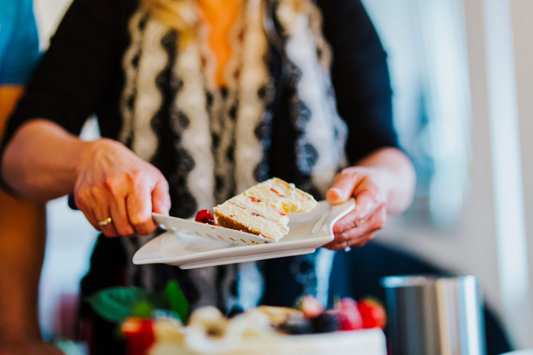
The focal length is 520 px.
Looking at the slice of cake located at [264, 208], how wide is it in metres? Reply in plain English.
That'd be about 0.060 m.
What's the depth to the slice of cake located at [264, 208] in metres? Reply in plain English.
The depth is 0.555 m.
